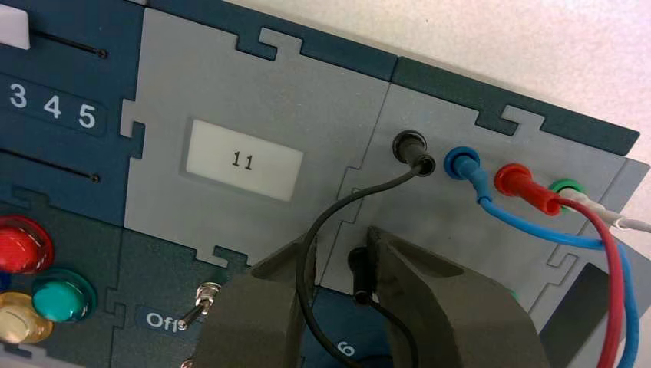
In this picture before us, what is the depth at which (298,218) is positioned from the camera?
0.151 metres

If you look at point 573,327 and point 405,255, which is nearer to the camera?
point 405,255

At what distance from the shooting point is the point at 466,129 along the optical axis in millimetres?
132

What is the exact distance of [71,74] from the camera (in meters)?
0.136

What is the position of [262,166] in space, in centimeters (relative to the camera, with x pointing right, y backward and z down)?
(-2.7, -14.5, -0.7)

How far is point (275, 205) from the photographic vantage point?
0.150 m

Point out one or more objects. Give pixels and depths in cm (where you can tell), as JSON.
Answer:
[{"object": "small white display", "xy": [243, 159], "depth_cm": 14.4}, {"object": "thin black wire", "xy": [338, 205]}, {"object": "blue plug", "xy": [463, 163], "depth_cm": 12.8}]

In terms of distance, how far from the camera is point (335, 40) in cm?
12.6

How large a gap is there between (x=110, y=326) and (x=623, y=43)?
342 millimetres

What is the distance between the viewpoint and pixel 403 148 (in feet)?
0.420

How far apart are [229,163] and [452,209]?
101 mm

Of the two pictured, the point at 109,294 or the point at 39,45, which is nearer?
the point at 39,45

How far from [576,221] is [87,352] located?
0.870 ft

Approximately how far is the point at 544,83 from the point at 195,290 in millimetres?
241

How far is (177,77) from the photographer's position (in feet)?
0.439

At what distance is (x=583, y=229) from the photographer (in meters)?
0.143

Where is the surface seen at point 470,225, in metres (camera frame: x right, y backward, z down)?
(0.066, -0.146, 0.019)

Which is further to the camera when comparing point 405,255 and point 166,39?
point 166,39
